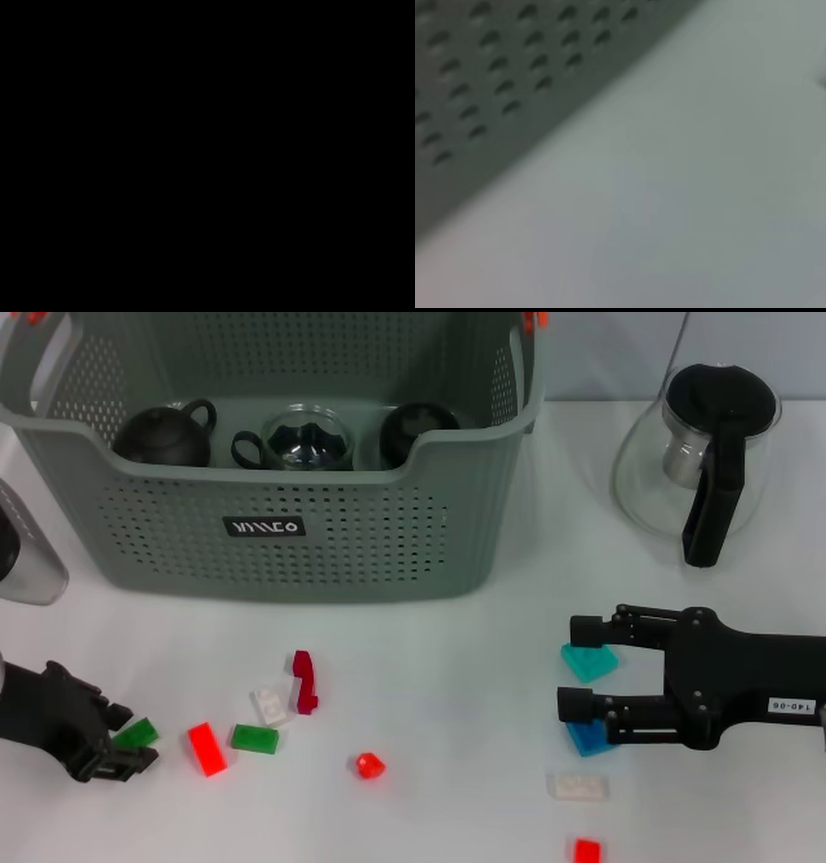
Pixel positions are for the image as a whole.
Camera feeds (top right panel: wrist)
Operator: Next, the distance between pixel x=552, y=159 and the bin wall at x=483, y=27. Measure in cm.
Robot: They're about 7.7 cm apart.
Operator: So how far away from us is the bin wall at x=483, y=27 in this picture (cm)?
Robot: Roughly 15.4 cm.
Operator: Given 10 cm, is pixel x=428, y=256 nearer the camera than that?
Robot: Nope.
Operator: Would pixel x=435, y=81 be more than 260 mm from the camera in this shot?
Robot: Nope.
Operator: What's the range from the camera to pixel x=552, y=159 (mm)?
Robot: It's 225 mm away.
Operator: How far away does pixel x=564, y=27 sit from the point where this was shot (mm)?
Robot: 177 mm.
